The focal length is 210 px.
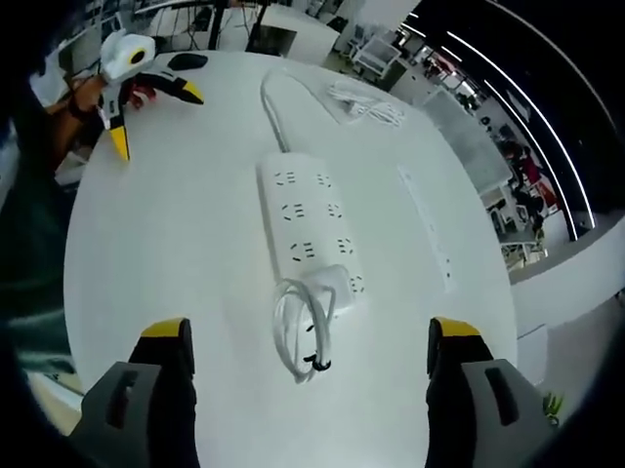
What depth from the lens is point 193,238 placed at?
7.44 inches

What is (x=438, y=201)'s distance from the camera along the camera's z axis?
43.9cm

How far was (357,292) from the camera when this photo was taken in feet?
0.688

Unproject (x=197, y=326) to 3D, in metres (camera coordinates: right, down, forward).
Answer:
(-0.108, 0.088, 0.157)

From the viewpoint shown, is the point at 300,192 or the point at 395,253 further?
the point at 395,253

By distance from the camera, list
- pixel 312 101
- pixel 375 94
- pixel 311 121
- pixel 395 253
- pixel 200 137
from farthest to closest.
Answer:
pixel 375 94 > pixel 312 101 > pixel 311 121 > pixel 395 253 > pixel 200 137

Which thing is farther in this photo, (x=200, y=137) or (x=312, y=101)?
(x=312, y=101)

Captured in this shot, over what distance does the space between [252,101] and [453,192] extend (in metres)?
0.598

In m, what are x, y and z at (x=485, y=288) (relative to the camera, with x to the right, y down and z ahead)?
(0.489, 0.156, 0.412)

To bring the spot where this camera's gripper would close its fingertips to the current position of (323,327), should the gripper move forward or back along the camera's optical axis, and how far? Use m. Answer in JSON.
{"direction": "back", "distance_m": 0.033}

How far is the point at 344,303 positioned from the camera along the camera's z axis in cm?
14.6

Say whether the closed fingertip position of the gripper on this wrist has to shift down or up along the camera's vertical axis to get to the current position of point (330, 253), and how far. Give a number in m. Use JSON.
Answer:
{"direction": "up", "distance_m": 0.033}

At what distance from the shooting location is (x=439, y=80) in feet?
8.934

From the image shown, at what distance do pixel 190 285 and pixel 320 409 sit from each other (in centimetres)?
19.1

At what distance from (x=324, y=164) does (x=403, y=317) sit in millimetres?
246

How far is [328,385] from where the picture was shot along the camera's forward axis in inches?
7.04

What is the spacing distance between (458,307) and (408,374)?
0.195 m

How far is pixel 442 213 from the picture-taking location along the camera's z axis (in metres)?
0.424

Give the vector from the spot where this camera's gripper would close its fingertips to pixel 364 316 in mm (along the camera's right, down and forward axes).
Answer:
(52, 47, 104)

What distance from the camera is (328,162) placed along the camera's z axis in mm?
318

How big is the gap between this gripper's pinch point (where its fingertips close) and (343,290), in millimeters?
27

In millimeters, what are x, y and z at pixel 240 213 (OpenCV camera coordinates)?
(-82, -23, 223)

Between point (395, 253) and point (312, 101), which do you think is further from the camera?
point (312, 101)

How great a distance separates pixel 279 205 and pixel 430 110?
1662mm

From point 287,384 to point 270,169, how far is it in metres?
0.245

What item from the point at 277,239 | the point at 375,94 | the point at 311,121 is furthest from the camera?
the point at 375,94

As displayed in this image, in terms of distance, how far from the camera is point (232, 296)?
0.184 m
